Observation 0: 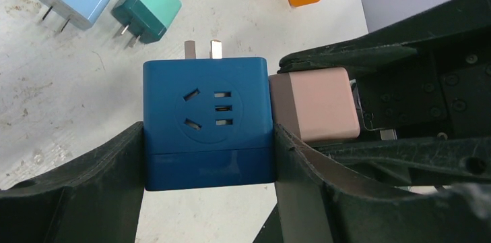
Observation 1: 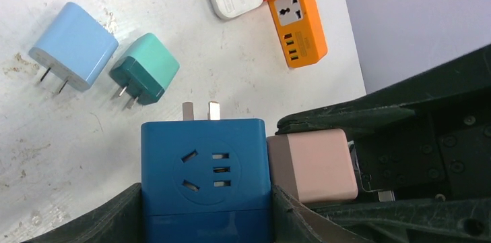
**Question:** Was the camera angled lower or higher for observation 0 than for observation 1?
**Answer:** Lower.

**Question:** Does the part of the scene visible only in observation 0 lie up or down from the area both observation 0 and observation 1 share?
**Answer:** Down.

